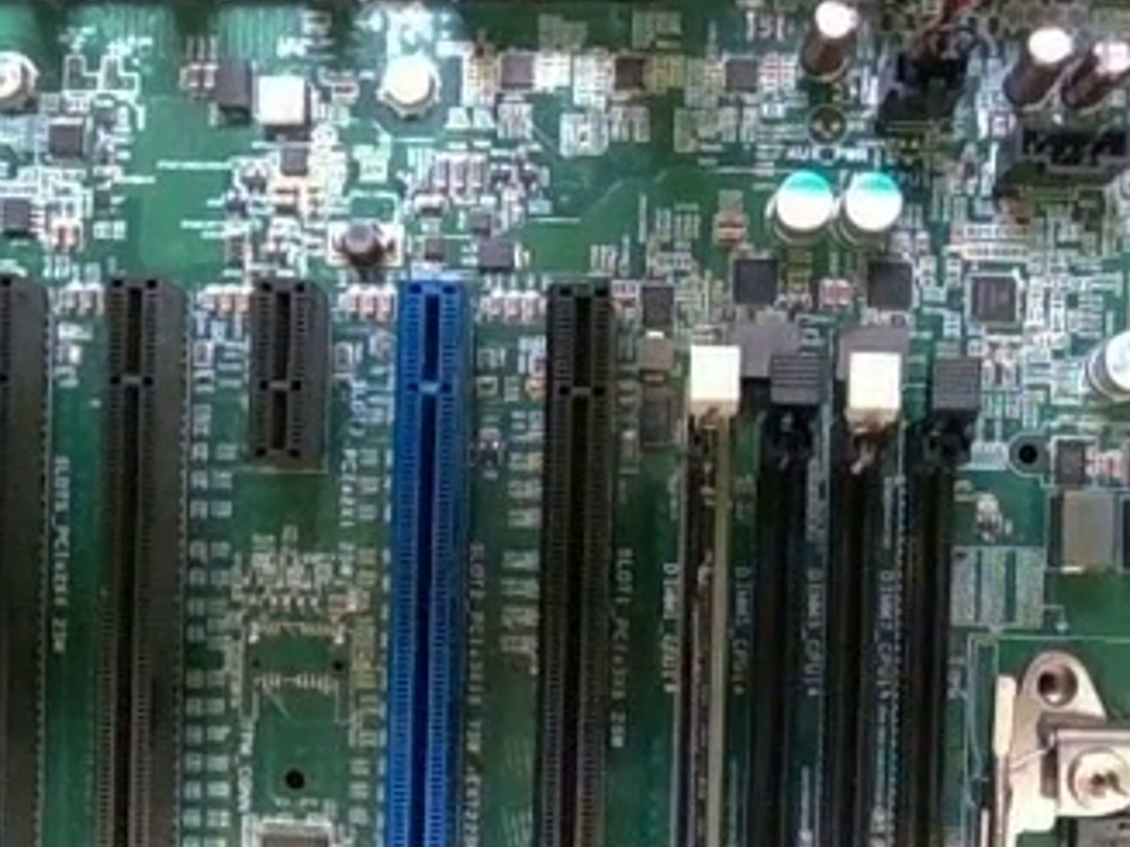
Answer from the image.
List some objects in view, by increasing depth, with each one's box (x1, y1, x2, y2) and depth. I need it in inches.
1. white plastic connector: [843, 349, 902, 432], 6.8 in
2. white plastic connector: [688, 342, 743, 422], 6.9 in

